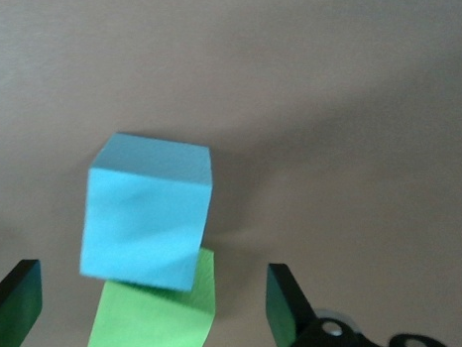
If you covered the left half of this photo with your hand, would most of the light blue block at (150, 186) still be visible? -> no
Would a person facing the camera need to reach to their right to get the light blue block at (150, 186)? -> yes
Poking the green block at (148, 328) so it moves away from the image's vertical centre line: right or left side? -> right
